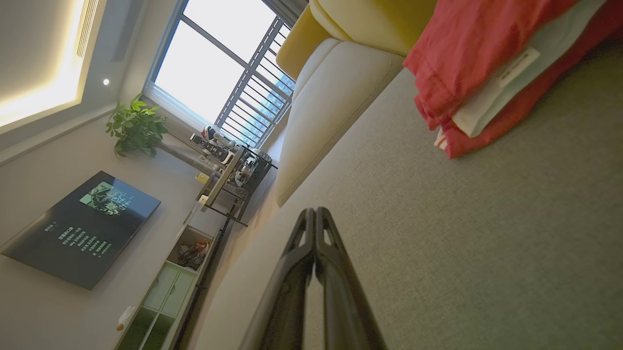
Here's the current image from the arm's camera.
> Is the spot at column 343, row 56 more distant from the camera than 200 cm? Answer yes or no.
No
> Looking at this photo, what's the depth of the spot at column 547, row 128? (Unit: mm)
About 150 mm
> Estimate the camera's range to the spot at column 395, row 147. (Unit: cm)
About 27.1 cm
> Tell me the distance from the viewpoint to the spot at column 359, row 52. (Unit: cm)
About 84.5 cm
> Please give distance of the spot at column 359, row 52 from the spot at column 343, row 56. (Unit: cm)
About 22.1 cm
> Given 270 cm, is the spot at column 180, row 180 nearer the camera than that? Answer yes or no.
No
